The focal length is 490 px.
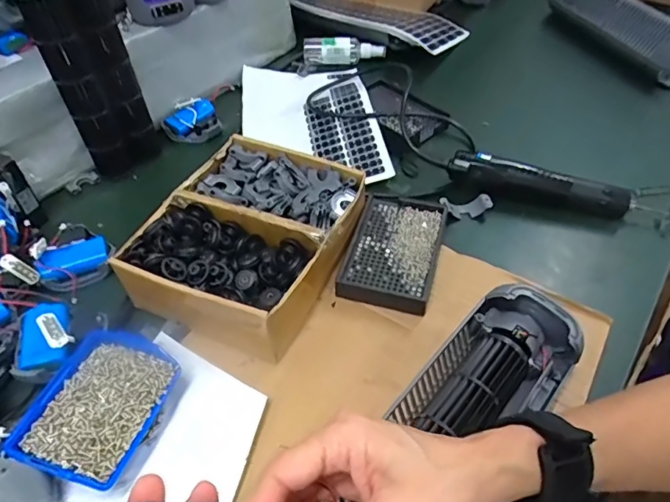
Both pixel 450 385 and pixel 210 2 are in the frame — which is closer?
pixel 450 385

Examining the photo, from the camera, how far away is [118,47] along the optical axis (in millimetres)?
541

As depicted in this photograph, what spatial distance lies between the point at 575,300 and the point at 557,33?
0.618 metres

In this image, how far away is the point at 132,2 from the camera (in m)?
0.607

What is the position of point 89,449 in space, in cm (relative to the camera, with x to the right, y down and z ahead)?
(-17.9, 14.5, 35.4)

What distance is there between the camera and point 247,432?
1.251ft

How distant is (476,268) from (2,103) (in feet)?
1.754

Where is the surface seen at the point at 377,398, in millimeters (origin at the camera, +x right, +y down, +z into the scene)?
(36, 125, 409)

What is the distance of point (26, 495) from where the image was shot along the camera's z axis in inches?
13.12

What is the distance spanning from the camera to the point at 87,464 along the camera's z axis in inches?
13.71

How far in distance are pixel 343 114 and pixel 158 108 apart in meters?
0.259

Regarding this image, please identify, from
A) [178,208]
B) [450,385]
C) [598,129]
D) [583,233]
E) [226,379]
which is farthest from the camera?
[598,129]

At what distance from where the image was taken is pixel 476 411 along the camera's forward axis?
0.352 meters

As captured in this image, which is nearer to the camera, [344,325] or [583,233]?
[344,325]

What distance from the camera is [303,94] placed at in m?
0.717

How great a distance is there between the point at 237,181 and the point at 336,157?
6.33 inches

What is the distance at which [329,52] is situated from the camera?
0.766m

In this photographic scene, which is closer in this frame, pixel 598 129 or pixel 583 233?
pixel 583 233

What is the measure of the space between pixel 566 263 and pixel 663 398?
0.731 ft

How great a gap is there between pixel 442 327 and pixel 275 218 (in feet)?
0.613

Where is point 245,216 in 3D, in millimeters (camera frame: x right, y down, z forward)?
(-85, -33, 463)

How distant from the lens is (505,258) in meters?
0.500

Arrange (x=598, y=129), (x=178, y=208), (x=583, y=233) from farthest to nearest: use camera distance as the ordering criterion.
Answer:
(x=598, y=129), (x=583, y=233), (x=178, y=208)
